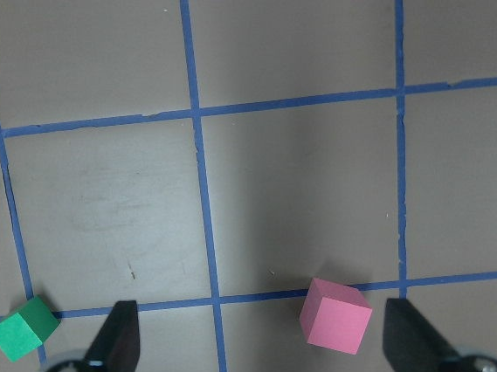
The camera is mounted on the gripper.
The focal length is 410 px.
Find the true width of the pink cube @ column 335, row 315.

About 79 mm.

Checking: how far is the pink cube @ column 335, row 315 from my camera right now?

About 456 mm from the camera.

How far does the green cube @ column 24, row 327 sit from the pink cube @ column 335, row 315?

Straight line: 357 mm.

